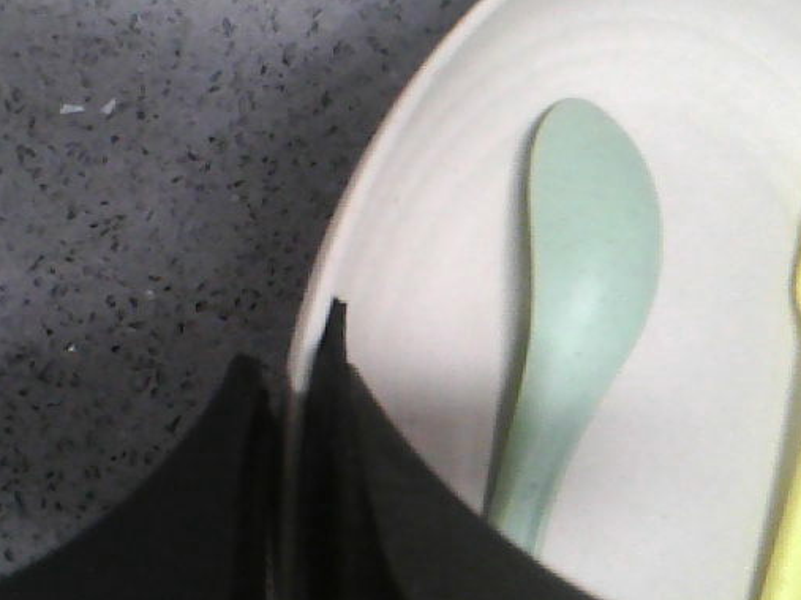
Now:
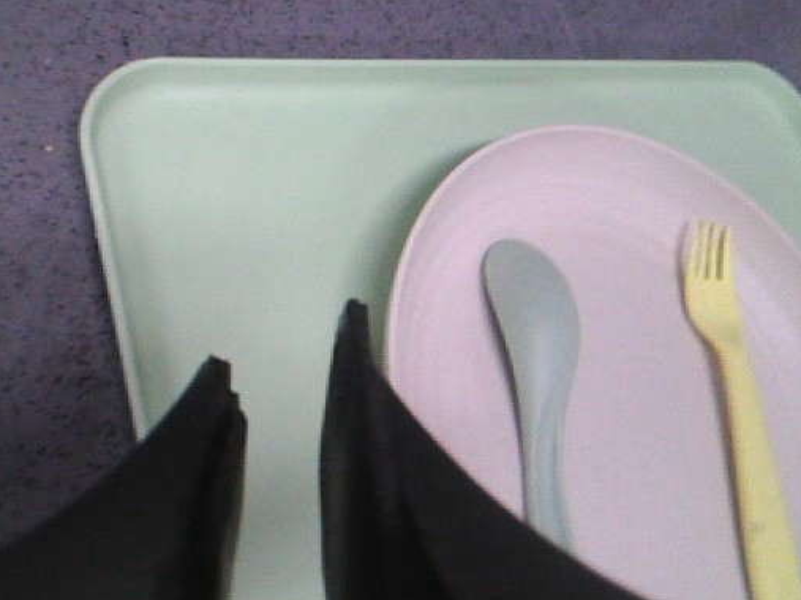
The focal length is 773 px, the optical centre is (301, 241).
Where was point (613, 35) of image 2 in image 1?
out of view
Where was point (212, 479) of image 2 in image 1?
on the gripper
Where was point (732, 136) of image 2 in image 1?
out of view
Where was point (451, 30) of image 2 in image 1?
out of view
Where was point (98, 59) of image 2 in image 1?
out of view
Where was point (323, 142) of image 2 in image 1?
out of view
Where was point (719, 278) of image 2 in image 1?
out of view
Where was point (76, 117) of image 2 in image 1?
out of view
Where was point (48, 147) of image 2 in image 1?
out of view
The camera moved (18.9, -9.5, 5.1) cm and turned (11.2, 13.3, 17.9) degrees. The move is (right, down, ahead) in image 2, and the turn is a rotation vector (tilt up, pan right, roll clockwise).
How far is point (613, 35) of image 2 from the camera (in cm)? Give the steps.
In image 1: out of view, so can't triangulate
Depth: about 39.6 cm
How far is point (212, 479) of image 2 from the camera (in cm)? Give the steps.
In image 1: it moves with the camera, so can't triangulate
Depth: about 9.4 cm
